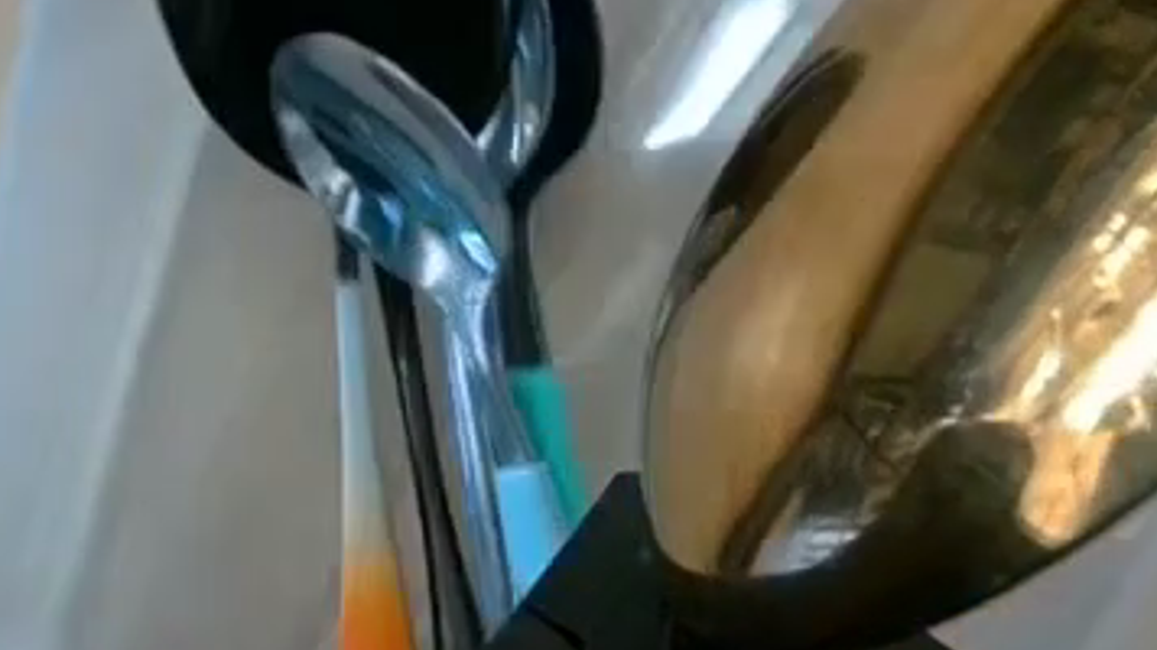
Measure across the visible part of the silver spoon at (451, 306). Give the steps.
Actual span ≈ 7.9 cm
Endpoints: (337, 35), (547, 532)
Span in the image = √((547 - 337)² + (532 - 35)²) = 540 px
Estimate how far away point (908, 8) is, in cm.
6.6
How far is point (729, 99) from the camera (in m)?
0.180
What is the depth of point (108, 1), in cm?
16.9
